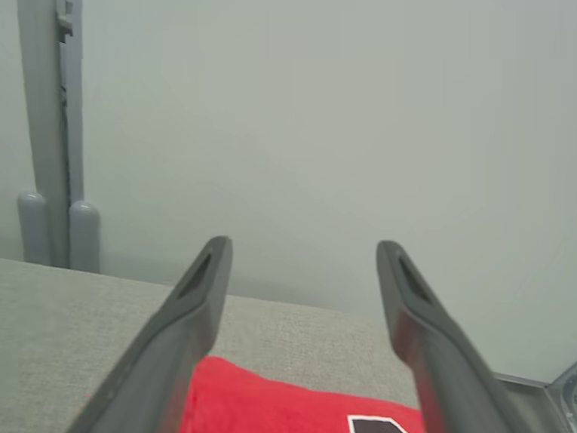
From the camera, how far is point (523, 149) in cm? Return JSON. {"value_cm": 51.0}
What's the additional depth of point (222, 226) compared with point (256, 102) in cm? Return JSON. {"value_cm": 11.0}
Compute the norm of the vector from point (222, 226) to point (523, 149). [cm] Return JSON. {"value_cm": 45.6}
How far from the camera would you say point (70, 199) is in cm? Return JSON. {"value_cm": 54.3}
